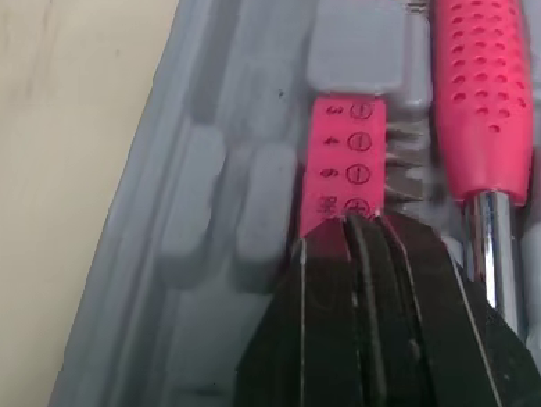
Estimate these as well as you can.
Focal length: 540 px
Operator: What's the camera's distance to the pink driver handle @ (477, 45) (m)?
Robot: 0.120
Operator: What's the camera's distance to the point at (46, 3) (m)?
Robot: 0.165
Operator: What's the camera's distance to the point at (158, 221) (m)?
Robot: 0.112
Operator: What's the camera's distance to the point at (307, 222) (m)?
Robot: 0.107
Operator: What's the camera's distance to the point at (383, 189) (m)?
Robot: 0.109
